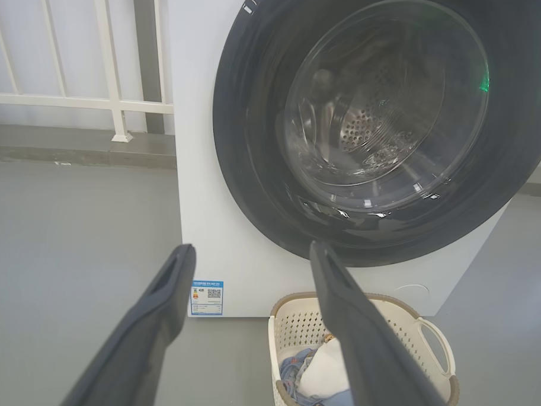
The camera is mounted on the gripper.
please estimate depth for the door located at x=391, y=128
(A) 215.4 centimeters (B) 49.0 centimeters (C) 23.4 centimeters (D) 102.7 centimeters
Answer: B
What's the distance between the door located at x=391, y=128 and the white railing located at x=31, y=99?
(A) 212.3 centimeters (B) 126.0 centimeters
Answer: B
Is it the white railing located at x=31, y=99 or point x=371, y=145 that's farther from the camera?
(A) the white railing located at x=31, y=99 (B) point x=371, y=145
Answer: A
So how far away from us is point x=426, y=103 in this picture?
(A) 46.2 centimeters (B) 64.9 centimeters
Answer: A
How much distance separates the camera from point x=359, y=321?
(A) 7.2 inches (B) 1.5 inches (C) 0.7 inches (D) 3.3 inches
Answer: D
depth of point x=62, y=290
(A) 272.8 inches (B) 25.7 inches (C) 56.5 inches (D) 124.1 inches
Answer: B
